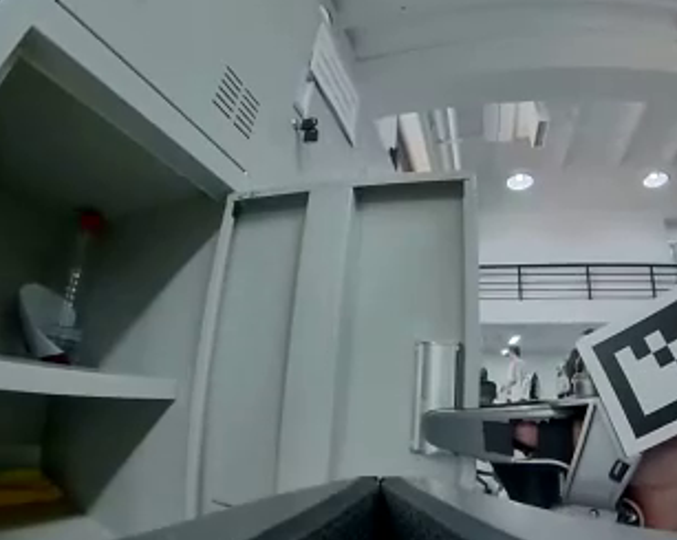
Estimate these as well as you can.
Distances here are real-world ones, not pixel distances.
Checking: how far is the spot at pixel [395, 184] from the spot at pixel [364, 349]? 16.2 centimeters
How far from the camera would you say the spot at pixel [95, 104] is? 23.0 centimeters
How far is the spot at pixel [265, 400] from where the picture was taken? 28.6 centimeters
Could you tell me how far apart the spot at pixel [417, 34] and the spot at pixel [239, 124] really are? 171.2 centimeters
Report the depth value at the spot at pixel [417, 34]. 158.6 centimeters
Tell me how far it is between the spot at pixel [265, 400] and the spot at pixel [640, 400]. 27.8 centimeters
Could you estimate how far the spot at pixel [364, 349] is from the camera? 28.6 centimeters
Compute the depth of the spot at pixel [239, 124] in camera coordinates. 37.0 centimeters
